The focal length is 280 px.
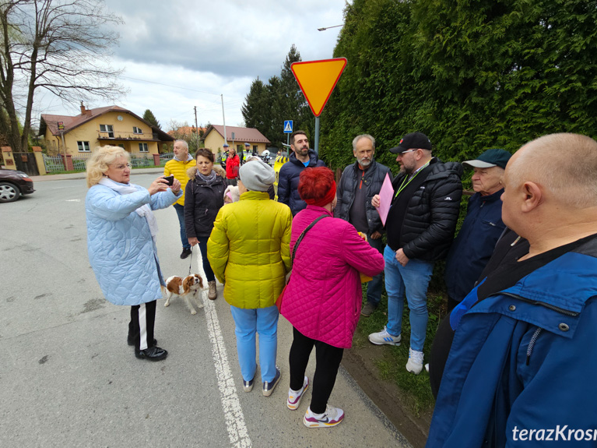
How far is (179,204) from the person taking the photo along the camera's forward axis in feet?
17.0

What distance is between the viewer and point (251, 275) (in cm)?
209

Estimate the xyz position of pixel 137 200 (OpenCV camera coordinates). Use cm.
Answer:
(-128, -19, 223)

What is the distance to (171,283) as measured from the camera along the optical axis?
3.58 metres

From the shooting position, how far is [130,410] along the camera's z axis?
7.18ft

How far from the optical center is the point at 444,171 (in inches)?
85.9

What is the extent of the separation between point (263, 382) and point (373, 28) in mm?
5188

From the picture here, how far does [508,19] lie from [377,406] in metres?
3.54

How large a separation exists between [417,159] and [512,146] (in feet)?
3.22

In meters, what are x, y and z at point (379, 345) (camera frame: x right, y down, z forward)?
(0.86, 1.29, 2.91)

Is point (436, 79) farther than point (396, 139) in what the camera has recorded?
No

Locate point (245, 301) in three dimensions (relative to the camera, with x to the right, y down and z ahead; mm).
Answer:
(-404, 590, 2126)

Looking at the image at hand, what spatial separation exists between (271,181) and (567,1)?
273 cm

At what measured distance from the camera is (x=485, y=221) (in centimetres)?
198

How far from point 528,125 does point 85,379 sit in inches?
179

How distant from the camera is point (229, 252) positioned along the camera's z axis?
7.05 ft

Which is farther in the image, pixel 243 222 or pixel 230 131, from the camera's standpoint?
pixel 230 131

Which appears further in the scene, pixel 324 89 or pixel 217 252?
pixel 324 89

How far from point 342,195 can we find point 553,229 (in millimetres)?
2687

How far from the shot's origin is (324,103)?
3.44m

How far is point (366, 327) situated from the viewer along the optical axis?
3134 millimetres

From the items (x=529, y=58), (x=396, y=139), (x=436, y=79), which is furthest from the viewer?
(x=396, y=139)

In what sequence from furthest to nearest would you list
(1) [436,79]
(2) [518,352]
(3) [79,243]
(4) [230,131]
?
(4) [230,131] > (3) [79,243] > (1) [436,79] > (2) [518,352]
